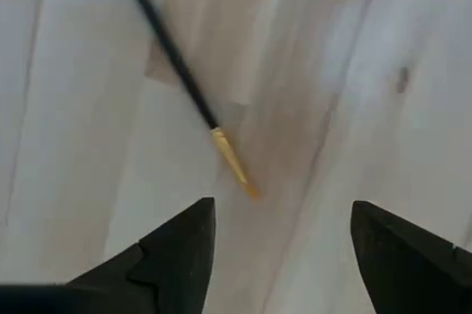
Looking through the wrist camera, the vertical separation between the gripper's forward line and the thin paintbrush at column 166, row 40 is 4.7 cm up.
The arm's lateral step to align the jaws with the thin paintbrush at column 166, row 40 is 4.4 cm left.
Projected onto the approach axis, the distance from the fingertips to the thin paintbrush at column 166, row 40 comes to 5.1 cm.
